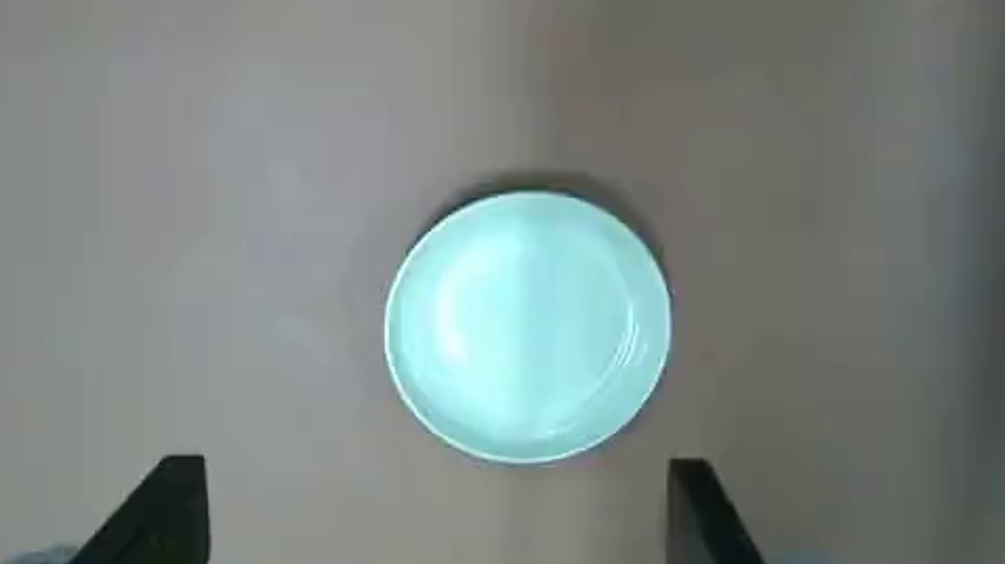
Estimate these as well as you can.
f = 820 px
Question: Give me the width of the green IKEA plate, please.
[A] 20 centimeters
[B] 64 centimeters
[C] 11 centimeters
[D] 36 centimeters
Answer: [A]

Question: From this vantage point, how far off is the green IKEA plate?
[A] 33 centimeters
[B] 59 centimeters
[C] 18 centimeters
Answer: [B]

